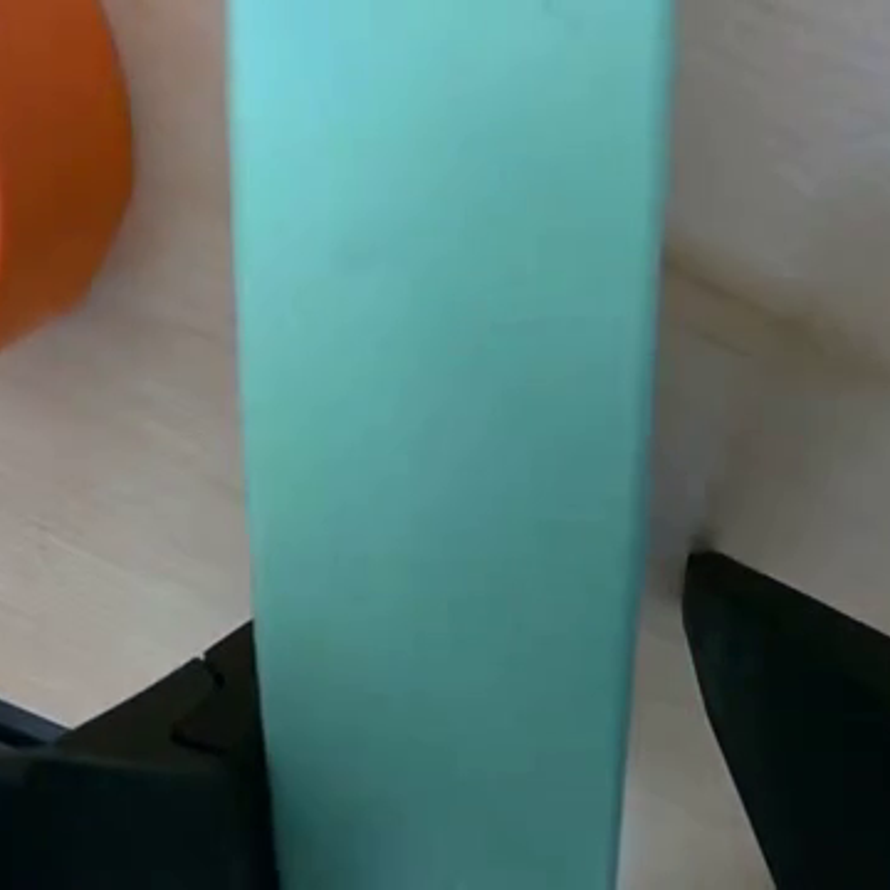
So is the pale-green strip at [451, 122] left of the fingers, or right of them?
left
